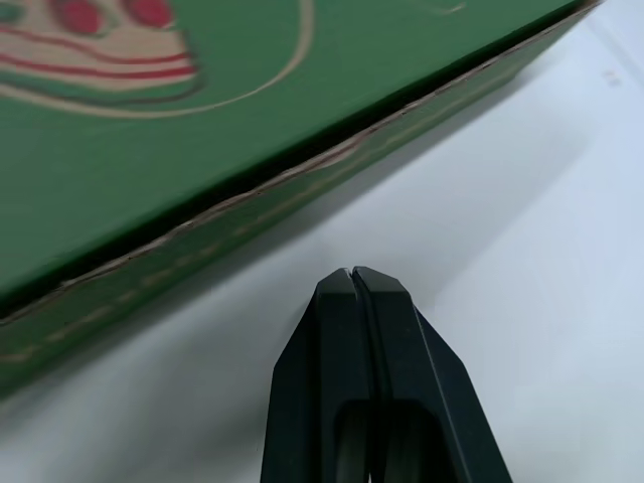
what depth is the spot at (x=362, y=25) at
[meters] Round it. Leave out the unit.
0.09
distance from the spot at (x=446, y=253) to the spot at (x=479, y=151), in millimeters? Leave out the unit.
45
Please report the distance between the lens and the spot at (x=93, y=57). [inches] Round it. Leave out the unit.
3
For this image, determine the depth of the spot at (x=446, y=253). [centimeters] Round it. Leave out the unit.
13
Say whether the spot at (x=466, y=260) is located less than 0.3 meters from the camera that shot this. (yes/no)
yes
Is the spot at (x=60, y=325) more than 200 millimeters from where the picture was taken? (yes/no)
no
